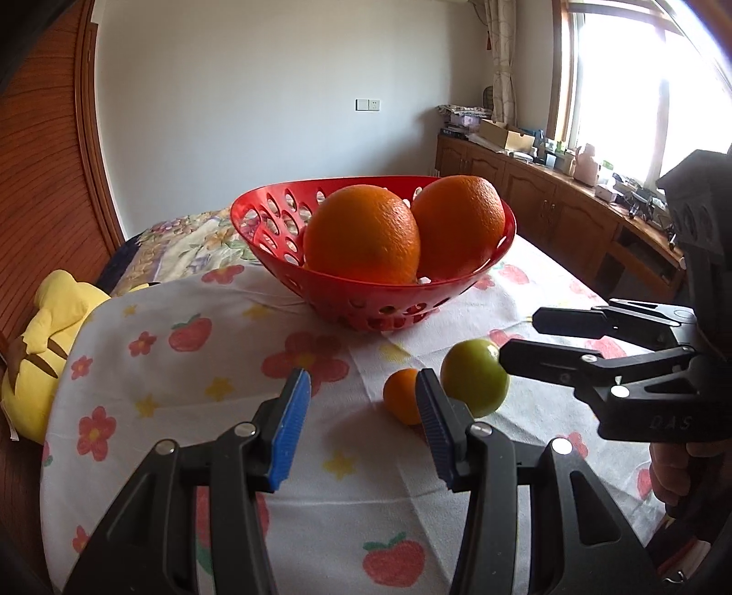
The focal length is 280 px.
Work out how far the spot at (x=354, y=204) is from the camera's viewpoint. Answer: I'd say 16.1 centimetres.
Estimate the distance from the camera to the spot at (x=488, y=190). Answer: Estimated at 18.6 centimetres.
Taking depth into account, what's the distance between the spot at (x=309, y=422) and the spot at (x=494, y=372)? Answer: It comes to 12.4 centimetres.
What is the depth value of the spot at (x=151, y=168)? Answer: Looks like 136.2 centimetres.
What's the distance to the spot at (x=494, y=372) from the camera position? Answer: Depth: 14.7 centimetres.
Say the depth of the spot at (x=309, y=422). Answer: Estimated at 17.8 centimetres.
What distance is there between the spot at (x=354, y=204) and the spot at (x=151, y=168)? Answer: The distance is about 208.3 centimetres.
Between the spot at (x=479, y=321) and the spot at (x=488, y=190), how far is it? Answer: ~12.7 centimetres
